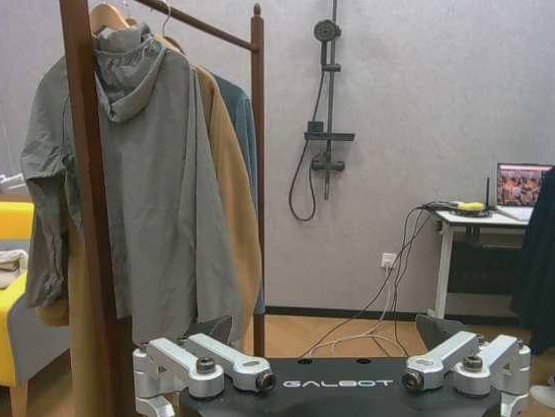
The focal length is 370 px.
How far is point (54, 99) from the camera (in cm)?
72.2
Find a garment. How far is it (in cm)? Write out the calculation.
Position in the image: (240, 216)
Opposite edges: (215, 80), (255, 306)
Size in the image = sqrt((255 - 215)^2 + (306 - 80)^2) = 230 px
True size ≈ 43.9 cm
Distance = focal length * true size / size in the image = 370 * 43.9 / 230 = 70.6 cm
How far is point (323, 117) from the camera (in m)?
1.966
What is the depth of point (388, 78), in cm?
190.3
